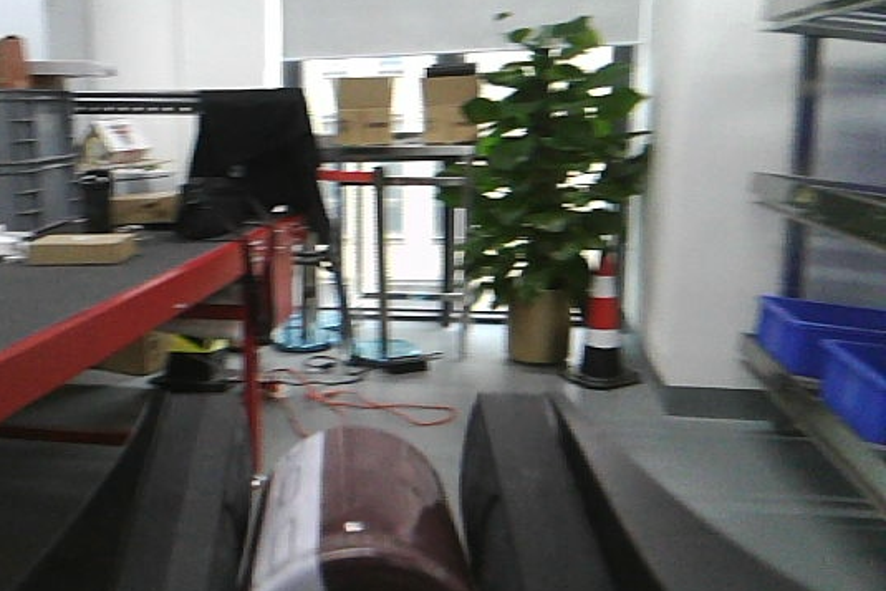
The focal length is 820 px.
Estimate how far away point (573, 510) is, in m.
0.087
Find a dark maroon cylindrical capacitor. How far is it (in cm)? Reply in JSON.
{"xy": [365, 538], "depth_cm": 8.5}
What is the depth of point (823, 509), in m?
2.550
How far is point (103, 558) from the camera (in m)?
0.078
